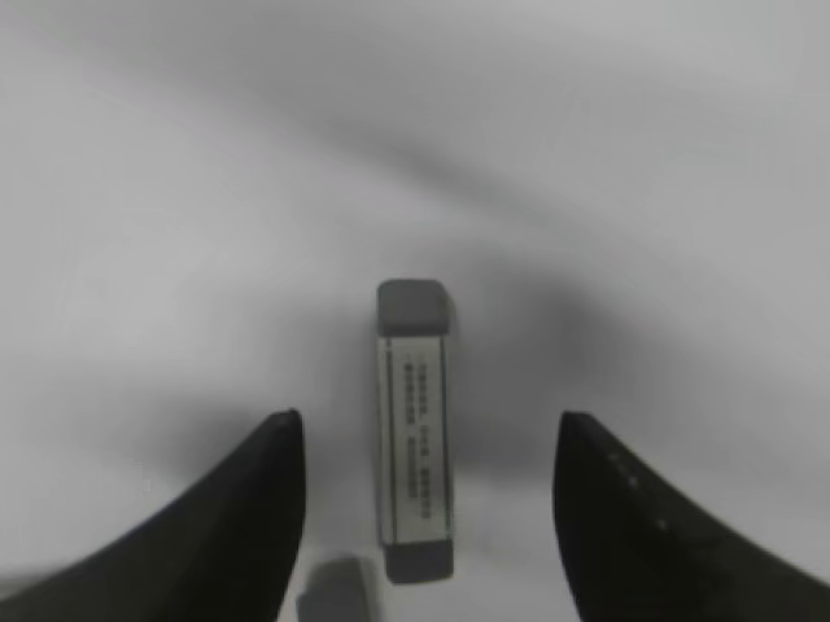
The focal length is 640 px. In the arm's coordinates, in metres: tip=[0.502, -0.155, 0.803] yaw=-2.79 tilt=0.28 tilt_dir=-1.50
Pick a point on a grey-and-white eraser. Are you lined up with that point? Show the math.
Grey-and-white eraser: pixel (413, 307)
Where the gripper would land: (420, 438)
Error right in the image ≈ -0.002 m
Error up in the image ≈ 0.029 m
Image right, in the arm's axes = (cos(yaw), sin(yaw)) = (cos(-2.79), sin(-2.79)) = (-0.939, -0.344)
Image up, in the arm's axes = (-sin(yaw), cos(yaw)) = (0.344, -0.939)
Move = error right · image right + error up · image up = -0.002 · (-0.939, -0.344) + 0.029 · (0.344, -0.939) = (0.012, -0.027) m
Goal = tip + move = (0.502, -0.155) + (0.012, -0.027) = (0.514, -0.182) m
Length of the move = √(0.012² + (-0.027)²) = 0.030 m
Lined up (within 0.02 m)? 0.030 ≥ 0.02, so no
